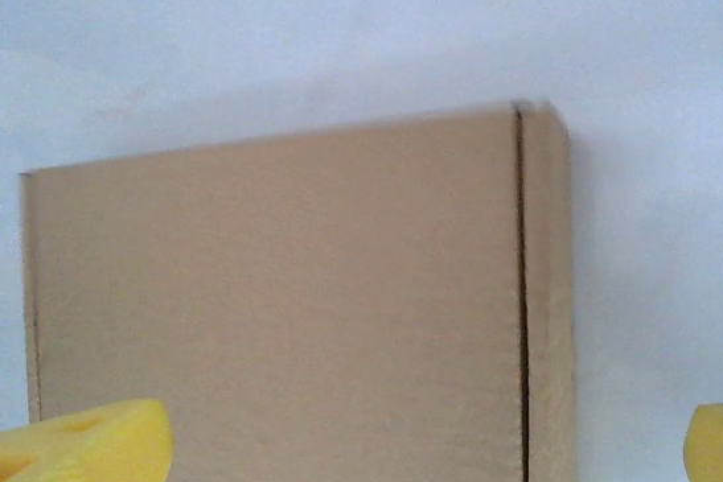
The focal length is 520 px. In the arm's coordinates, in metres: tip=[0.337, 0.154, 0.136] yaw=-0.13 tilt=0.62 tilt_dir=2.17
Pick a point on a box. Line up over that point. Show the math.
Box: at (279, 336)
Going straight down, the gripper lands at: (528, 347)
Gap right in the picture ~ -0.097 m
Gap up in the picture ~ -0.006 m (measured in the arm's xy plane; from this camera angle, the point appears above the landing spot)
Picture right, in the arm's axes = (cos(yaw), sin(yaw)) = (cos(-0.13), sin(-0.13)) = (0.992, -0.130)
Picture up, in the arm's axes = (-sin(yaw), cos(yaw)) = (0.130, 0.992)
Move = gap right * picture right + gap up * picture up = -0.097 * (0.992, -0.130) + (-0.006) * (0.130, 0.992) = (-0.097, 0.007) m
Goal = tip + move = (0.337, 0.154) + (-0.097, 0.007) = (0.240, 0.161) m
Distance to move = sqrt((-0.097)**2 + 0.007**2) = 0.097 m
Lined up already (within 0.02 m)? 0.097 >= 0.02, so no
